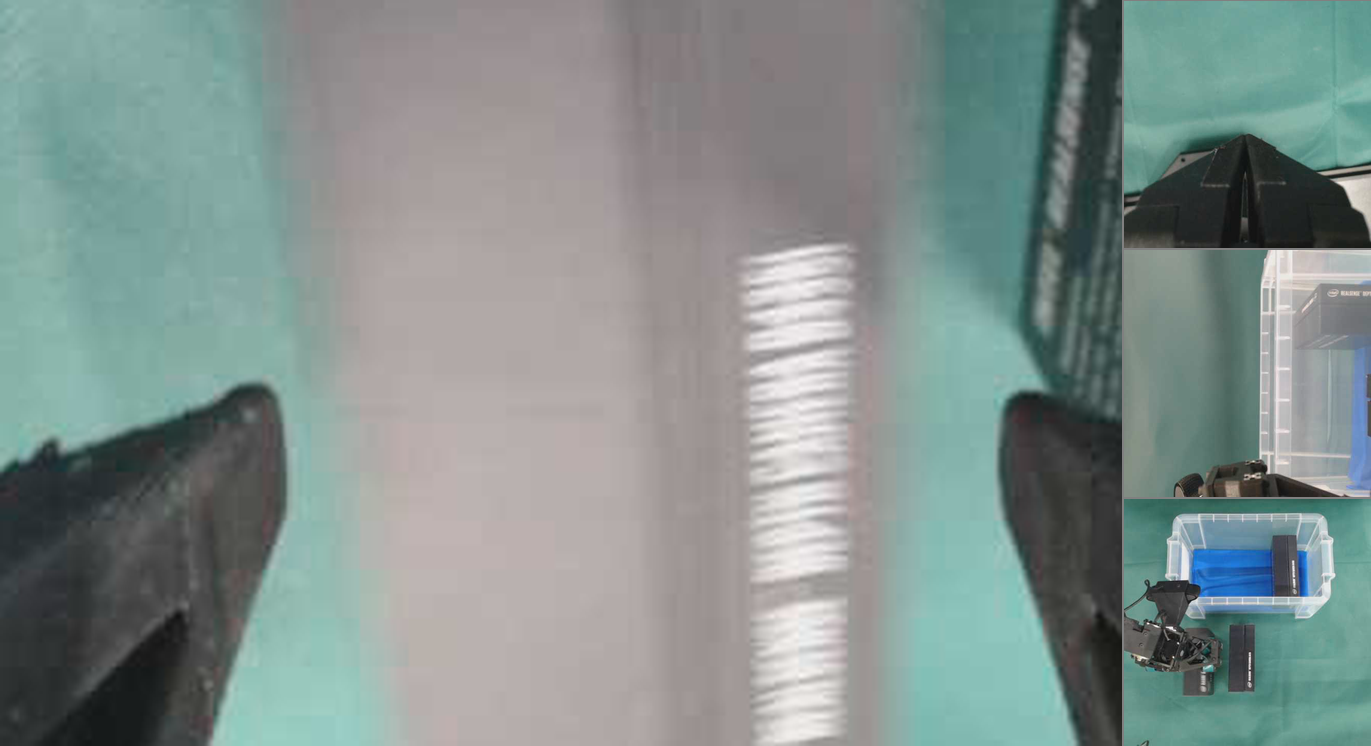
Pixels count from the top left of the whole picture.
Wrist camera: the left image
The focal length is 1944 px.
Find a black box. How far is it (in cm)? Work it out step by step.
Location: (593, 254)
Edge pixels: (310, 279), (890, 268)
Size in pixels = √((890 - 310)² + (279 - 268)²) = 580 px
Real size ≈ 5.0 cm
Depth = focal length · real size / size in pixels = 1944 · 5.0 / 580 = 16.8 cm
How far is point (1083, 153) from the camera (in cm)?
25.8
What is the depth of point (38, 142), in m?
0.25
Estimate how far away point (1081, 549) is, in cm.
14.0
